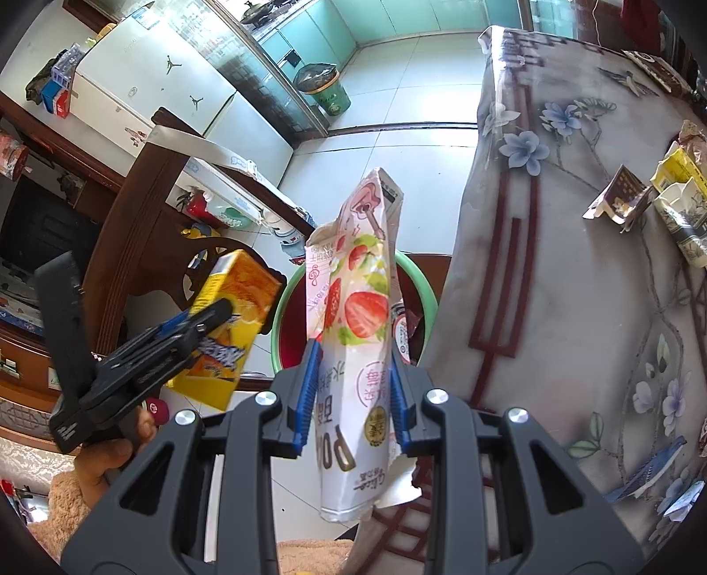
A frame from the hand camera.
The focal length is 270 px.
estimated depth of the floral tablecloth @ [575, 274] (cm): 17.4
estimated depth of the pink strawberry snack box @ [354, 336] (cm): 9.8
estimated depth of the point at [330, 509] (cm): 7.0
